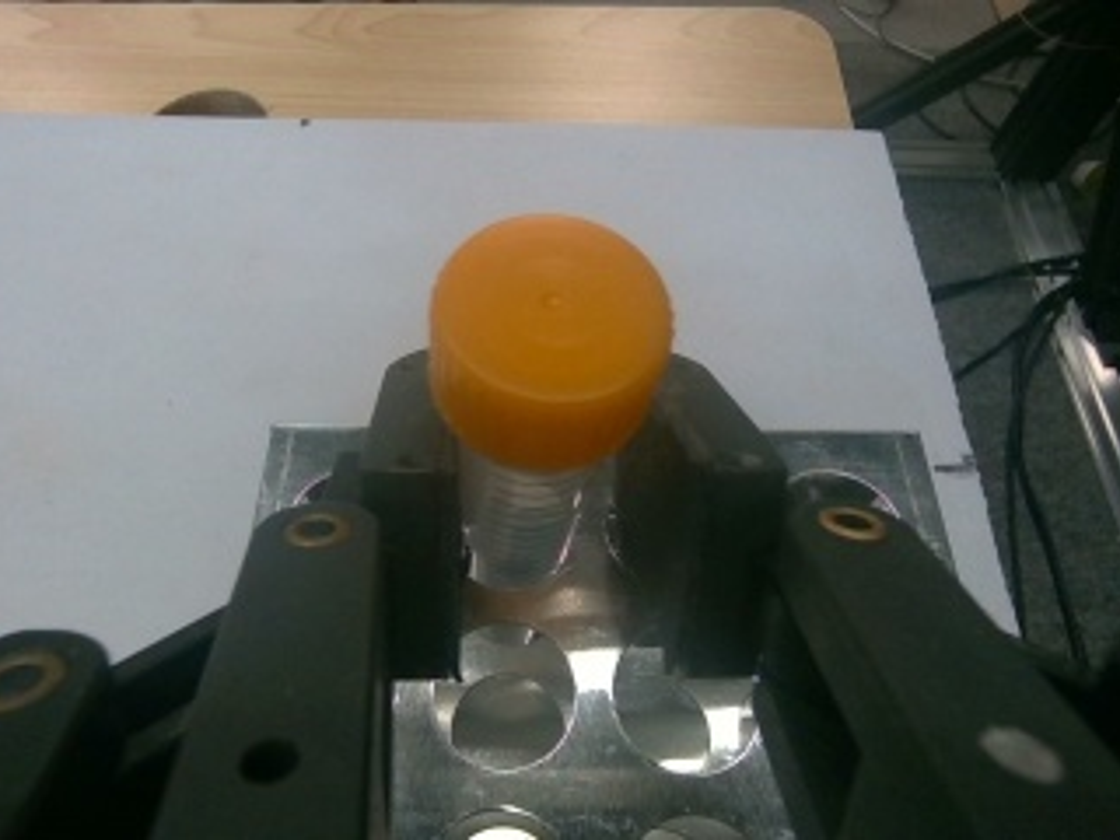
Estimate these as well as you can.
How wide does the hand have to open to take the orange cap at (551, 309)? In millimeters, please. Just the number.
19
